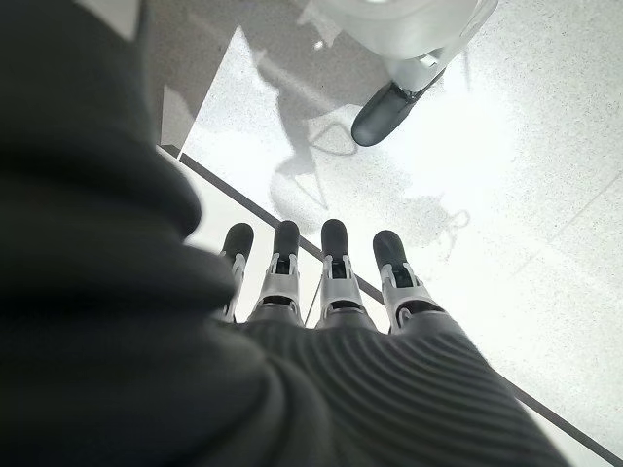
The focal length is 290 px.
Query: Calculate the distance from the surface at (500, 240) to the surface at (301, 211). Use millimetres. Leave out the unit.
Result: 378
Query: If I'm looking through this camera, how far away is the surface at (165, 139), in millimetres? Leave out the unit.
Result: 640
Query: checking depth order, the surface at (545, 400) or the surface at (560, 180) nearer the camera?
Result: surface at (560, 180)
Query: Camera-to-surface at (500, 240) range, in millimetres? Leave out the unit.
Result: 537
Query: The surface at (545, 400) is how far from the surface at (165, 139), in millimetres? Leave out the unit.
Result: 967
